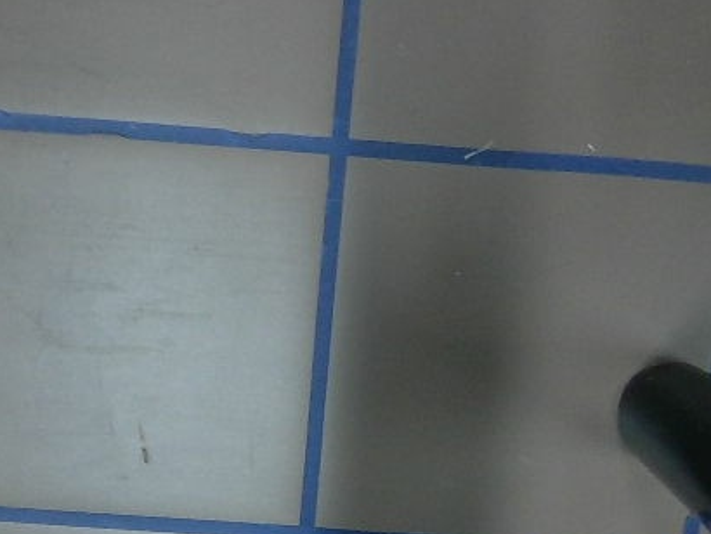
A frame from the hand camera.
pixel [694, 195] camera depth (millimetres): 475
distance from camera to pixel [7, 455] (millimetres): 480
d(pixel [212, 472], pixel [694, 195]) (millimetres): 331
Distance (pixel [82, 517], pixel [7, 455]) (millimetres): 60
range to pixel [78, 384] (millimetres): 476
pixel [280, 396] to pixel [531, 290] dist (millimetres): 163
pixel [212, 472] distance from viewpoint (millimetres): 486
